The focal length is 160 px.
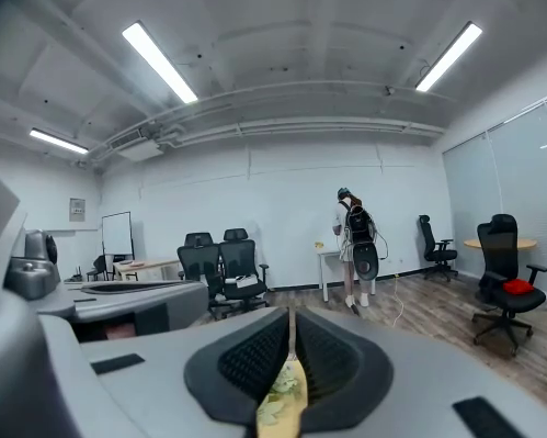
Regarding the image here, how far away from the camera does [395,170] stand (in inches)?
101.86

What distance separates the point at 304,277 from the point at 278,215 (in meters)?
1.152

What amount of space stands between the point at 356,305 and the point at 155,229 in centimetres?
388.0

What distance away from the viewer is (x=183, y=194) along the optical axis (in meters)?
3.083

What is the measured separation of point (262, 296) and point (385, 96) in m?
3.596

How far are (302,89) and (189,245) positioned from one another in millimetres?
2911

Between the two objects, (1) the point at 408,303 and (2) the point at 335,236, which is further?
(2) the point at 335,236

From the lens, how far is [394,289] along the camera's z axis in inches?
81.88

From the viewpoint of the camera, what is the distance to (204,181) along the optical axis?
3.046 meters

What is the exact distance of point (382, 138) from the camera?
2663mm

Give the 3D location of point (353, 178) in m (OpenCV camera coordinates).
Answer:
(1.402, -0.734, 2.694)

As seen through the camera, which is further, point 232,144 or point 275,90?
point 232,144

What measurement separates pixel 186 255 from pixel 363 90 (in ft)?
12.115

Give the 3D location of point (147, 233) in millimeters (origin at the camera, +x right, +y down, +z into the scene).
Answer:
(-2692, 276, 3147)

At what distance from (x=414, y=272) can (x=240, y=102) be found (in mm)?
4433

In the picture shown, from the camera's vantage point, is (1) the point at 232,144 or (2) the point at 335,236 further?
(1) the point at 232,144

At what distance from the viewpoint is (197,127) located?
2.943 metres

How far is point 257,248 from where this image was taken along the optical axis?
9.314 ft

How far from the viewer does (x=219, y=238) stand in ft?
9.607

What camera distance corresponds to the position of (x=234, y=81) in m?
2.447

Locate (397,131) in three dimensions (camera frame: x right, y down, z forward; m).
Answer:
(2.144, -1.599, 2.284)
